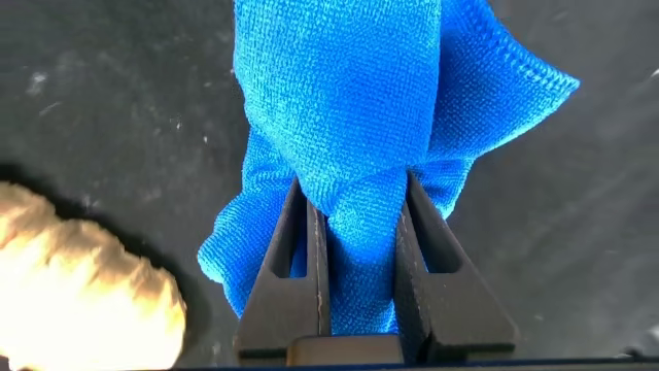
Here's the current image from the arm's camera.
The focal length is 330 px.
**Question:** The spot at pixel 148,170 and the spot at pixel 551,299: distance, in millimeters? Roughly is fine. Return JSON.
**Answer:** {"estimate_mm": 263}

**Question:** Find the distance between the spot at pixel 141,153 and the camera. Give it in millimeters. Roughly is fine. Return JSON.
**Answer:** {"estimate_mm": 149}

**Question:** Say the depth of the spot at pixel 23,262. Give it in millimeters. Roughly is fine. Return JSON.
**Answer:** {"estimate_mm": 131}

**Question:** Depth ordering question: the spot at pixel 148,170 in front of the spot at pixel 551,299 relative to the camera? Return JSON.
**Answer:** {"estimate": true}

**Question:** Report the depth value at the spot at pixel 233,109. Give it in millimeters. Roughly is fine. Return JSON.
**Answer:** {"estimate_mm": 151}

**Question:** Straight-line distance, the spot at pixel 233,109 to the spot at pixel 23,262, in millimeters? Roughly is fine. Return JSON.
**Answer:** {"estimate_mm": 104}

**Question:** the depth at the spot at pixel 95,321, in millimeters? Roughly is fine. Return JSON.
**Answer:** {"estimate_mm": 140}

